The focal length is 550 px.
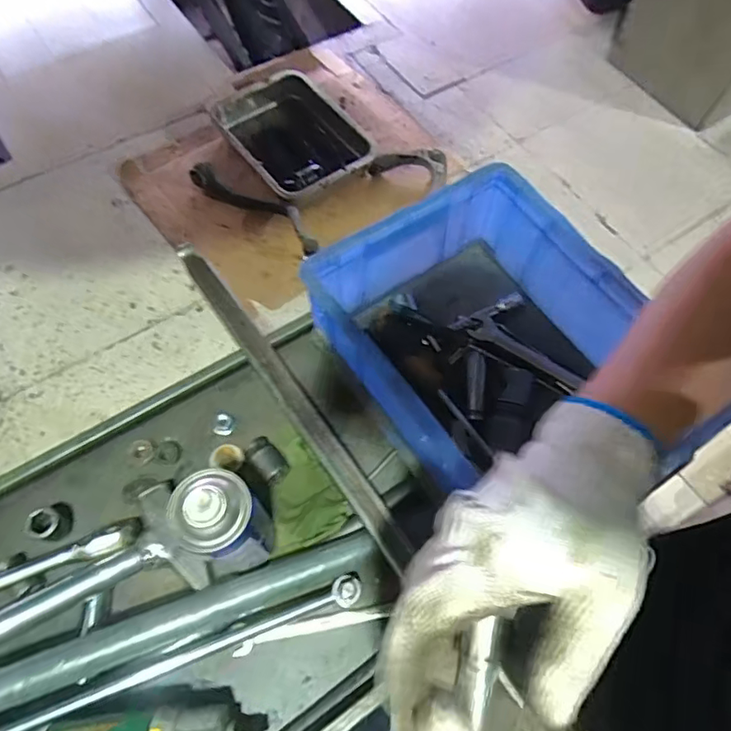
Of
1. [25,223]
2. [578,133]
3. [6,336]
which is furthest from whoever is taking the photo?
[578,133]

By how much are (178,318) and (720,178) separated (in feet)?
5.253

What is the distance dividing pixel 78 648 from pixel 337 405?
0.324 metres

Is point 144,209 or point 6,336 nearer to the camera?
point 6,336

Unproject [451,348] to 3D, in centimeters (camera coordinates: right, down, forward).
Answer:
(9.4, -1.8, 59.8)

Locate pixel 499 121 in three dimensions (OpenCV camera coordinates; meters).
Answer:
(0.425, -0.773, 1.746)

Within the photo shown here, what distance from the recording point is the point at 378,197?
5.350ft

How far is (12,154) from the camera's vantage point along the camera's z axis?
167.9 centimetres

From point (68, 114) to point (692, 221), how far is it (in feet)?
6.150

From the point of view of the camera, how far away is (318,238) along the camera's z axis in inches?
62.10

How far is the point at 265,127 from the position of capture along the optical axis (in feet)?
5.475

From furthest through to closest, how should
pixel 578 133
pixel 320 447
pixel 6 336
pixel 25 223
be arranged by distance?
1. pixel 578 133
2. pixel 25 223
3. pixel 6 336
4. pixel 320 447

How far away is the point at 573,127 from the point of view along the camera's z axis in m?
1.732

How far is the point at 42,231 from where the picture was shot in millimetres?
1573

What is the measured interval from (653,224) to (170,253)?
1.368 metres

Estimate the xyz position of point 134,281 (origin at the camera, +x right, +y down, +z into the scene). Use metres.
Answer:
(-0.622, -0.226, 1.484)

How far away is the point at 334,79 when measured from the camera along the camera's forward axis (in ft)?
5.910

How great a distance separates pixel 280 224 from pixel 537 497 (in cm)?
141.9

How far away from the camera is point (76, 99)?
1682 mm

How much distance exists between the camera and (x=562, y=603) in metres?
0.255

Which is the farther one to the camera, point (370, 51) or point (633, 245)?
point (370, 51)
